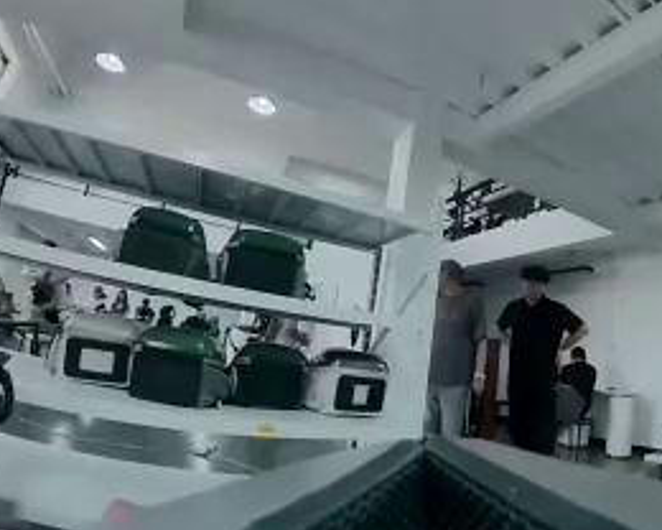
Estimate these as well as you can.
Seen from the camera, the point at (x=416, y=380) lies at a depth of 1418 mm.
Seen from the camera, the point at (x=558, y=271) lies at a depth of 4237 mm.
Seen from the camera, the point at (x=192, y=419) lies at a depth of 1163 mm.
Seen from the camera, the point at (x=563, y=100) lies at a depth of 1571 mm.
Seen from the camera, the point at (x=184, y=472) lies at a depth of 1586 mm.
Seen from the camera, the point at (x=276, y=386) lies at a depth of 1435 mm.
